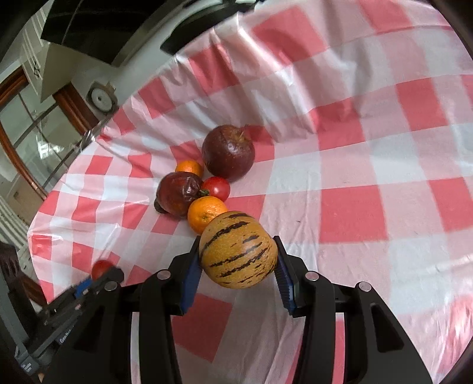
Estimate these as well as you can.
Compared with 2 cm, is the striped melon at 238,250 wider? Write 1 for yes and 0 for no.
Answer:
1
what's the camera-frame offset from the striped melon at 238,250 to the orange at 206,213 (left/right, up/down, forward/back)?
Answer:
Left: 2.8 cm, up: 1.1 cm, forward: 7.2 cm
